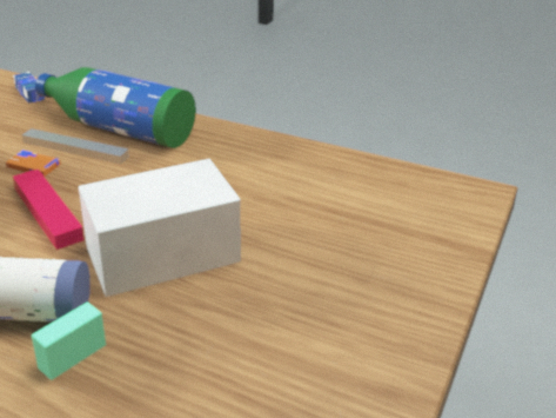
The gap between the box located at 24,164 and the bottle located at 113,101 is 7.2 centimetres.
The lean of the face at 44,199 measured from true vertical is 90 degrees.
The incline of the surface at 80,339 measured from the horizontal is 90 degrees.
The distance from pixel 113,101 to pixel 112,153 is 6.4 centimetres.
